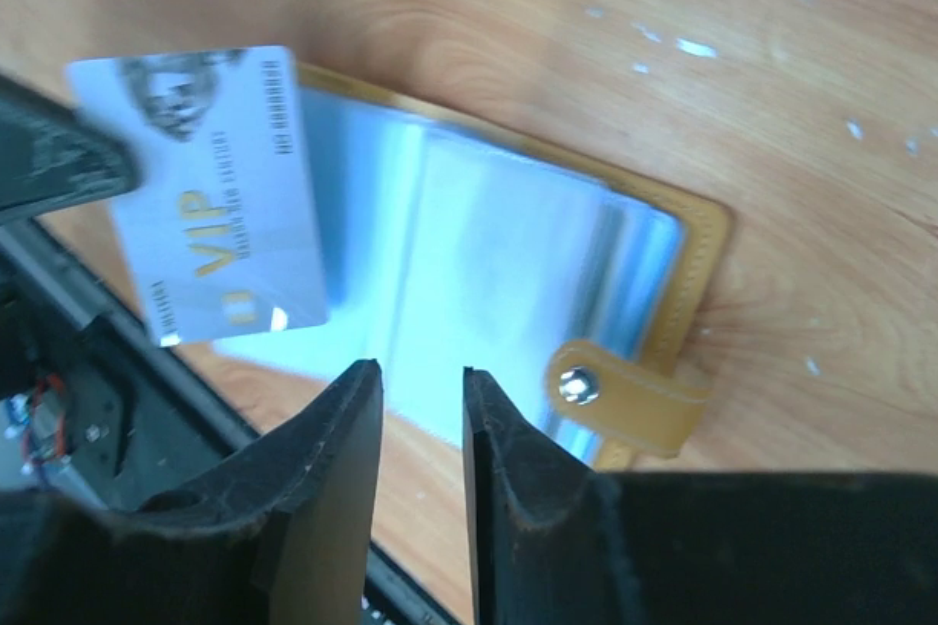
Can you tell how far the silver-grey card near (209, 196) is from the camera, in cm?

17.8 centimeters.

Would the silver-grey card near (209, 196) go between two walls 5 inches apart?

Yes.

